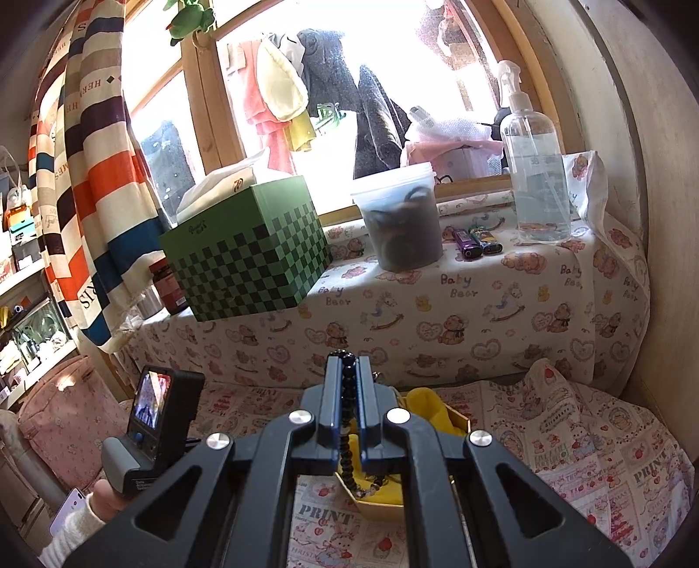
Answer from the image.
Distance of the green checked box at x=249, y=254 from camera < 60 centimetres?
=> yes
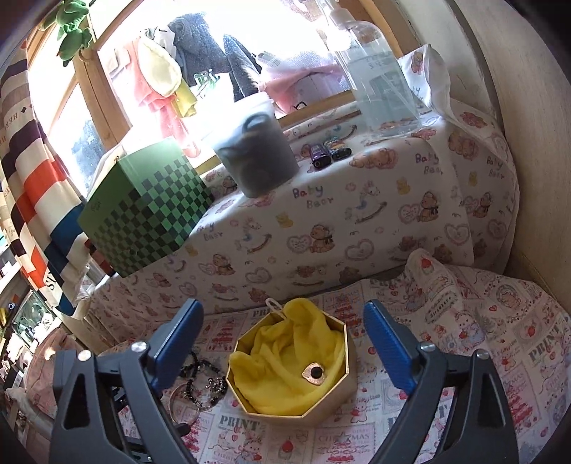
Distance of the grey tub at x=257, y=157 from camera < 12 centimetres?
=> no
